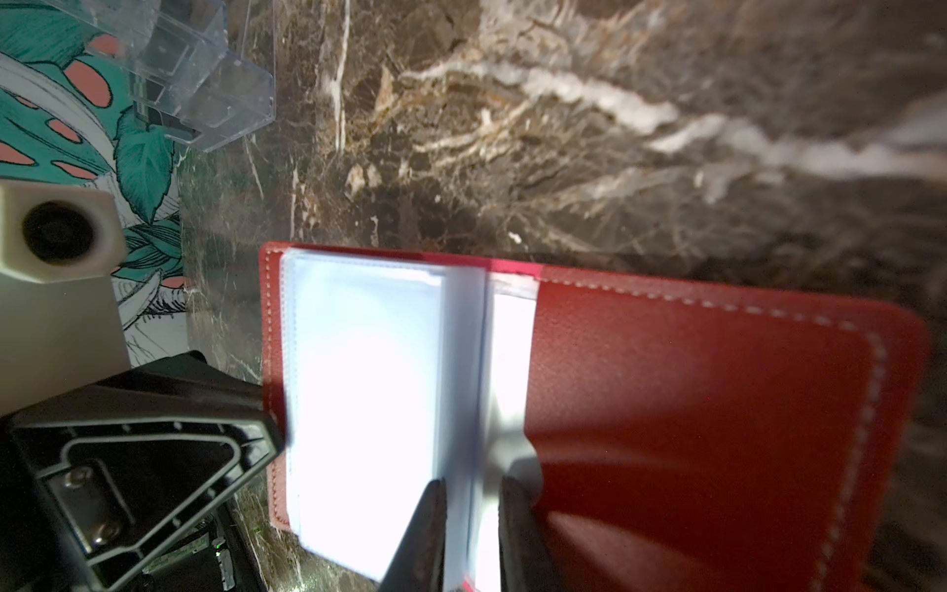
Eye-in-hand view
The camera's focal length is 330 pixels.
Q: Do you know how far the fingertips are from the red card holder at [718, 405], in cm? Format: JSON
A: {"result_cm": 6.6}
